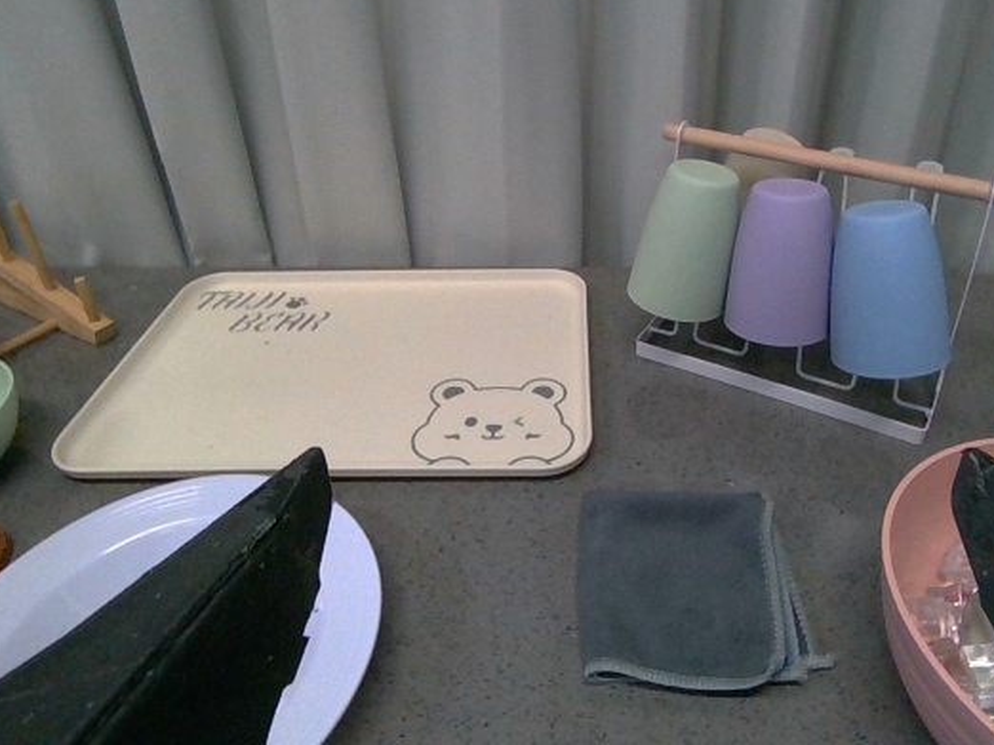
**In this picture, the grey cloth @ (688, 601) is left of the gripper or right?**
Going by the photo, right.

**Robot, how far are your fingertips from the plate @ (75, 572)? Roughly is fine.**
The fingertips are 17 inches from the plate @ (75, 572).

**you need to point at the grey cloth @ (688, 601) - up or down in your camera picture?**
Down in the wrist-cam view.

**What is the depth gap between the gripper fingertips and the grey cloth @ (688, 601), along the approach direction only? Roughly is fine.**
I'd say 8 inches.

